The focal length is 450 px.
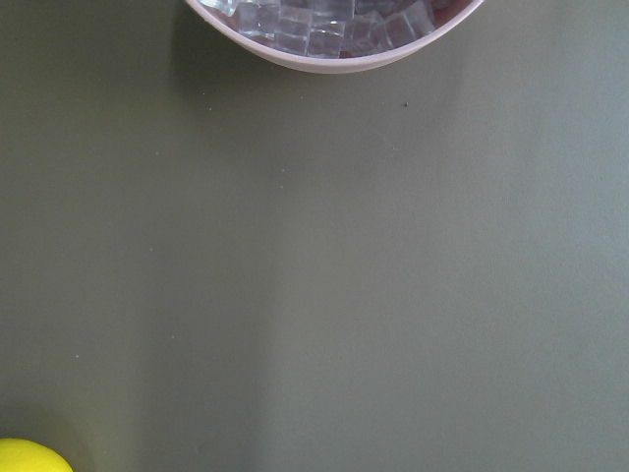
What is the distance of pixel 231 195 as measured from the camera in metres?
0.323

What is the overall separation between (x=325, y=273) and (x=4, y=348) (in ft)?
0.791

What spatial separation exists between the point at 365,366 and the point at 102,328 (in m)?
0.191

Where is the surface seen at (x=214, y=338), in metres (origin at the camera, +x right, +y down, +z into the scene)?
(-0.073, 0.075, 0.328)

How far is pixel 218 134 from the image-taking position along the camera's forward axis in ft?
1.055

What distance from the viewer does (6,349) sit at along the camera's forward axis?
1.085 ft

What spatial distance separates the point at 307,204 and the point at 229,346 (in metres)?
0.117

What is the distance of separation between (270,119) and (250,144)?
0.023m

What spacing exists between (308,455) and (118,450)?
13.9cm

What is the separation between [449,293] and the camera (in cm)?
32.3

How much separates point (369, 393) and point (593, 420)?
16.2 cm

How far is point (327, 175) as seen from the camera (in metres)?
0.322

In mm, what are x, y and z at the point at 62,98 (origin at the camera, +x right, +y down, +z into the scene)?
(-180, -96, 322)

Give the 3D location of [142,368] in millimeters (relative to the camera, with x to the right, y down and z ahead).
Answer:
(-125, 97, 330)

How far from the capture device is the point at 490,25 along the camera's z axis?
0.315 meters

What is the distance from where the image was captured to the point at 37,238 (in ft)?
1.072

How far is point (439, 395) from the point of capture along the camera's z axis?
326 mm

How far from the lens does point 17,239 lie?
1.073ft
